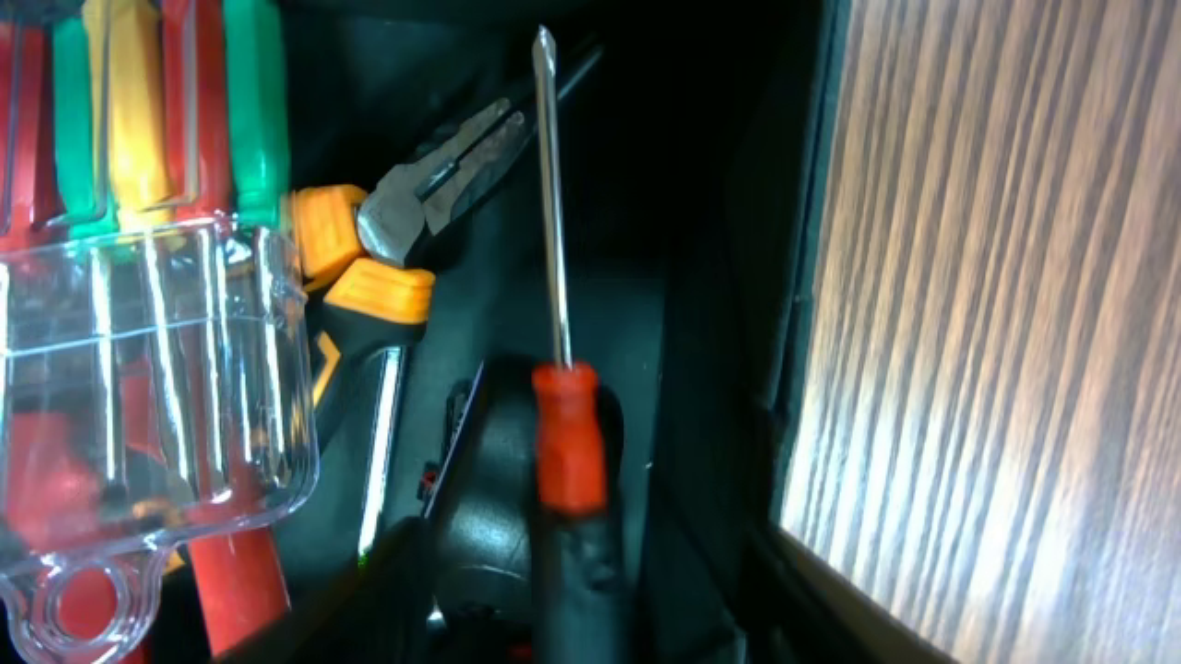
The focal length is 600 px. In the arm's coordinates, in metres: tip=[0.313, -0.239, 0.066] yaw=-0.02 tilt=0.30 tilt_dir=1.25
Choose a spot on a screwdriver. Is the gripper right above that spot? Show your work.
Screwdriver: pixel (596, 629)
Spot straight below the gripper: (580, 514)
Gap right in the image ≈ 0.002 m
Gap up in the image ≈ -0.018 m
Image right, in the arm's axes = (cos(yaw), sin(yaw)) = (cos(-0.02), sin(-0.02)) = (1.000, -0.020)
Image up, in the arm's axes = (-sin(yaw), cos(yaw)) = (0.020, 1.000)
Move = gap right × image right + gap up × image up = 0.002 × (1.000, -0.020) + (-0.018) × (0.020, 1.000) = (0.002, -0.018) m
Goal = tip + move = (0.313, -0.239) + (0.002, -0.018) = (0.315, -0.257) m
Length of the move = √(0.002² + (-0.018)²) = 0.018 m
Lined up (within 0.02 m)? 0.018 < 0.02, so yes
